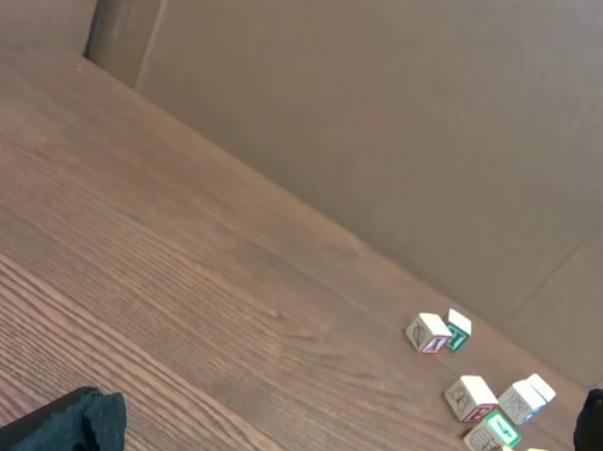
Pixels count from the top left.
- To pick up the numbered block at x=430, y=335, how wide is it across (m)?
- The numbered block at x=430, y=335: about 0.04 meters.
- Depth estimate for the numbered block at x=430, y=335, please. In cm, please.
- It's roughly 47 centimeters from the lens.
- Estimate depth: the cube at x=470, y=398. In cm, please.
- That's 41 centimeters.
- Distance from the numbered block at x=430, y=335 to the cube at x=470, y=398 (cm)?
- Around 8 centimeters, point to point.
